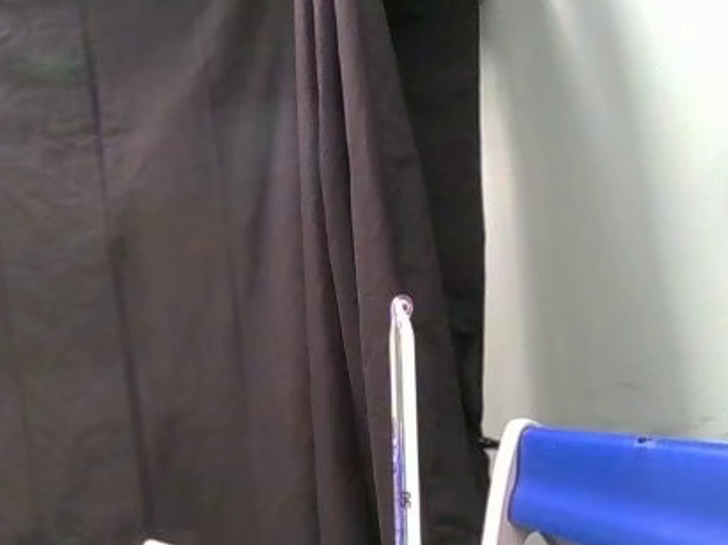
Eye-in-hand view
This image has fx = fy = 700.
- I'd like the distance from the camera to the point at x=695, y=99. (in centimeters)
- 85.0 cm from the camera.
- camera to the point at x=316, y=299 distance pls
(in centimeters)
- Its depth is about 106.6 cm.
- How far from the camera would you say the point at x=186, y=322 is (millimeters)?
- I'd say 1188 mm.
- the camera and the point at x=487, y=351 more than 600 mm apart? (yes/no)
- Yes
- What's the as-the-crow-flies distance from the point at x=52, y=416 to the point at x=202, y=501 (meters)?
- approx 0.289 m
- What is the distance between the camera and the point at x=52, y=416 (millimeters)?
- About 1146 mm.
